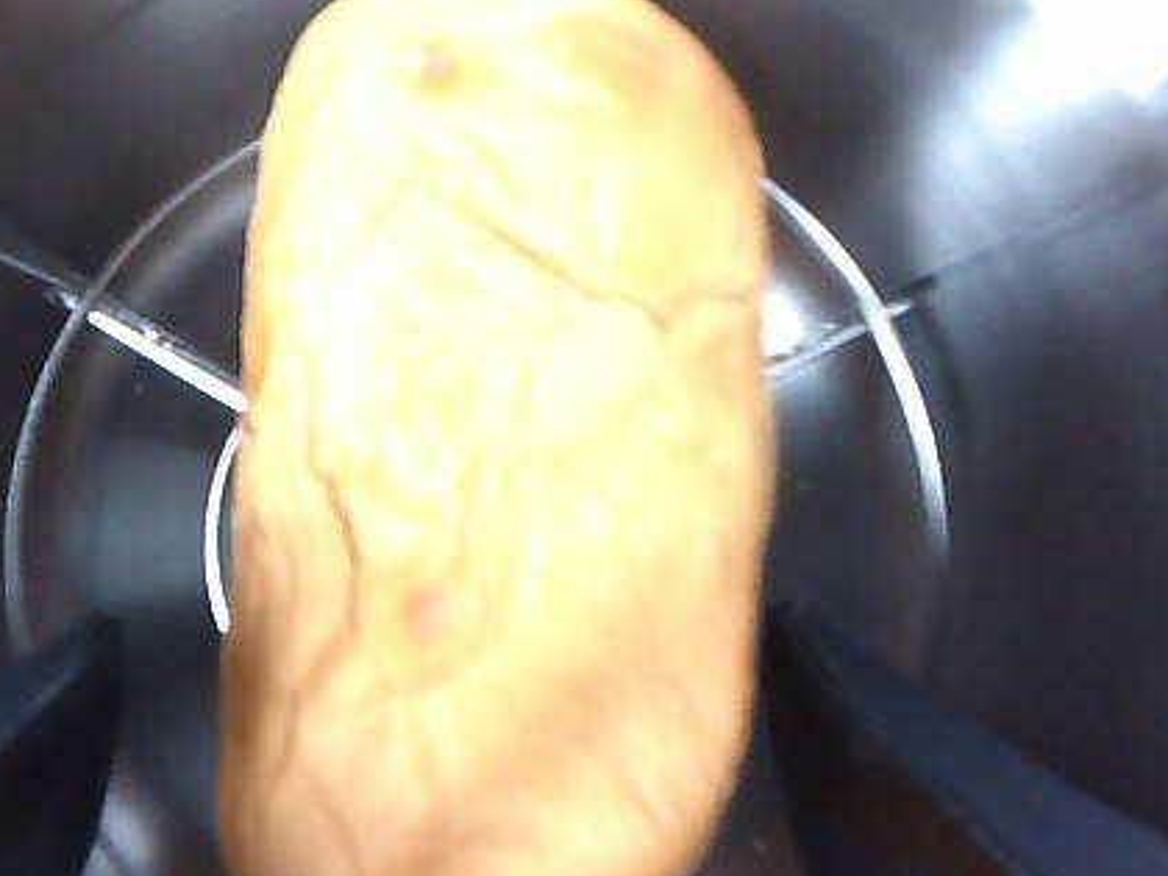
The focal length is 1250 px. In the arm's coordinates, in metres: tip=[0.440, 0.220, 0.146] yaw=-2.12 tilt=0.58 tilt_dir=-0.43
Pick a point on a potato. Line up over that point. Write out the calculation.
Potato: at (490, 454)
Where the gripper would land: (452, 652)
Gap right in the picture ≈ 0.004 m
Gap up in the picture ≈ 0.016 m
Picture right, in the arm's axes = (cos(yaw), sin(yaw)) = (cos(-2.12), sin(-2.12)) = (-0.522, -0.853)
Picture up, in the arm's axes = (-sin(yaw), cos(yaw)) = (0.853, -0.522)
Move = gap right × picture right + gap up × picture up = 0.004 × (-0.522, -0.853) + 0.016 × (0.853, -0.522) = (0.012, -0.012) m
New position = tip + move = (0.440, 0.220) + (0.012, -0.012) = (0.452, 0.208) m
Length of the move = √(0.012² + (-0.012)²) = 0.017 m
Already lined up (within 0.02 m)? 0.017 < 0.02, so yes
